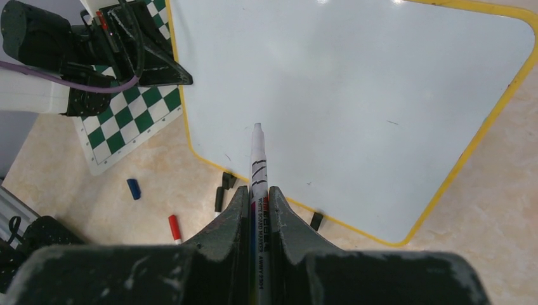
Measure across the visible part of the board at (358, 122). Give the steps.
Physical size ~ 36.8 cm
Edge pixels: (186, 122), (492, 122)
Size in the image = 492 - 186 = 306 px
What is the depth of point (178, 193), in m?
0.481
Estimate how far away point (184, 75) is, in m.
0.358
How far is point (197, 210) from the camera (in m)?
0.465
